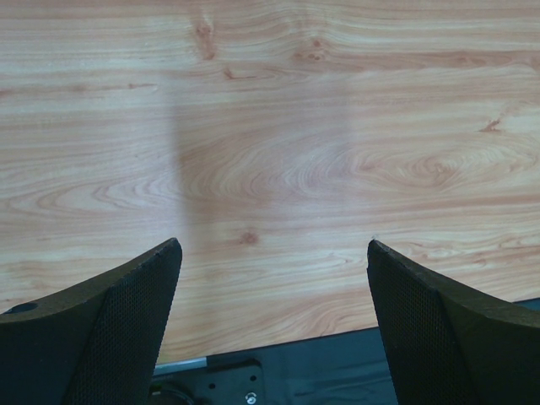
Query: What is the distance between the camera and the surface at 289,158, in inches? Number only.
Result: 11.4
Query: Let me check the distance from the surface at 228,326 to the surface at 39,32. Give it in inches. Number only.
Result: 11.2
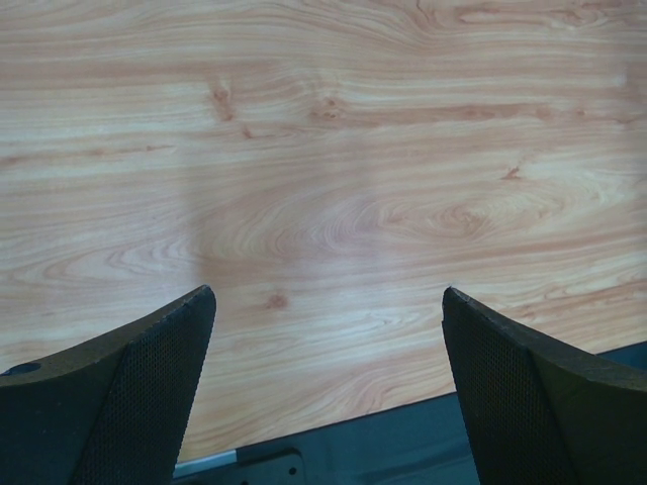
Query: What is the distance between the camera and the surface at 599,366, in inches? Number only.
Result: 3.1
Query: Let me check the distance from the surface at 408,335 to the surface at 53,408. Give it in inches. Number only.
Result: 13.0
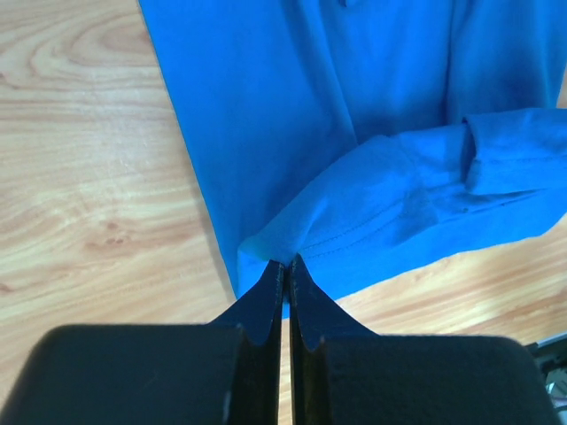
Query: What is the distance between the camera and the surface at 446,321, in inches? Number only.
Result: 13.3
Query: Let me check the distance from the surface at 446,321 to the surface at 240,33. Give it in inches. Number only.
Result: 12.4
